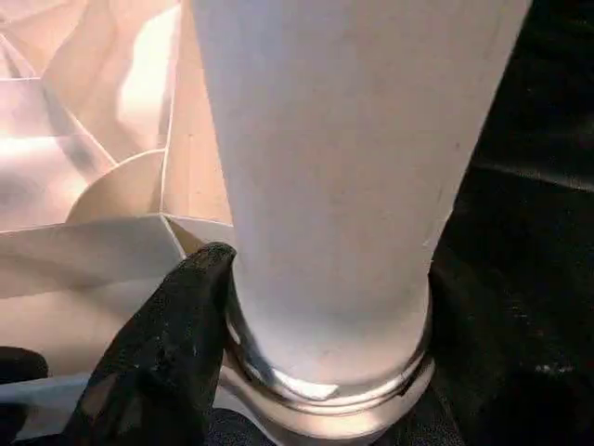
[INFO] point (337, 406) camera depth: 3 inches
